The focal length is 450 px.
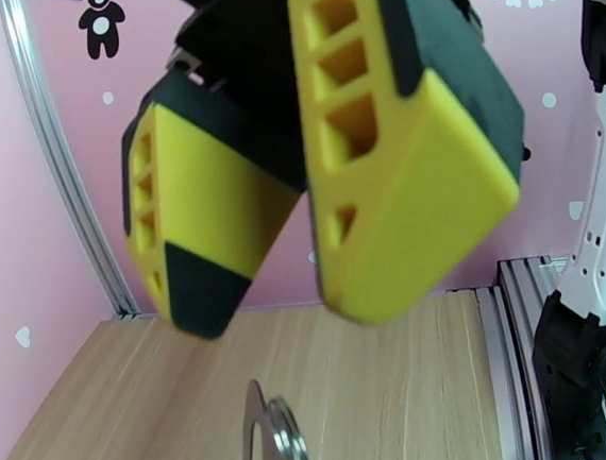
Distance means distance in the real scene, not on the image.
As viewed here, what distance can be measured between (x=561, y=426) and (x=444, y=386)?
6.11 inches

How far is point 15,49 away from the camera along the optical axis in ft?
2.17

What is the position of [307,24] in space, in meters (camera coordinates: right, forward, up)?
(0.001, 0.078, 0.039)

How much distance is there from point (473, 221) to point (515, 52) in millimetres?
597

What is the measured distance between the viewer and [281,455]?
0.298 feet

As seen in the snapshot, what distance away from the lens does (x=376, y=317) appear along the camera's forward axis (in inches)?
2.76

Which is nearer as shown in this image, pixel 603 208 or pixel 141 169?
pixel 141 169

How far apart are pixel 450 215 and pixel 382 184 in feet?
0.04

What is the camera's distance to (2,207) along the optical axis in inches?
25.14

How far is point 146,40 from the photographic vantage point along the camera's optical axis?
0.65 m

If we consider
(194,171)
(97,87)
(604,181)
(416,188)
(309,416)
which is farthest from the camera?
(97,87)

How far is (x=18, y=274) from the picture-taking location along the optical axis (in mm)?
652

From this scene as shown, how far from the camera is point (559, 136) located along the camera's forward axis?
572 millimetres

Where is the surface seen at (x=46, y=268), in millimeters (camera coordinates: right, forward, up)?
(-473, 720, -60)

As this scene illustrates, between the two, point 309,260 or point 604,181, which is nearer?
point 604,181

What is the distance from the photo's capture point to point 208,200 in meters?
0.12

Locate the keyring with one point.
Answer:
[266,436]

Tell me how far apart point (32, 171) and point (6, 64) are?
227 mm
